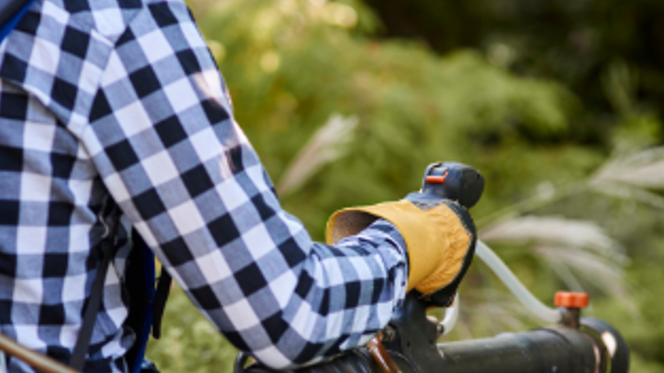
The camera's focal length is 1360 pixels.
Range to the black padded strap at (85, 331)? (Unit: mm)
1205 mm
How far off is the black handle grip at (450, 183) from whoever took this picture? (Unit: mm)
1485 mm
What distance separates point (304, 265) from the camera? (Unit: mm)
1199 mm
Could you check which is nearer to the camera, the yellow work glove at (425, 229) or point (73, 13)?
Point (73, 13)
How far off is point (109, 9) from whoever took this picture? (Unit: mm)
1137 mm
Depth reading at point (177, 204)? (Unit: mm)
1150 mm
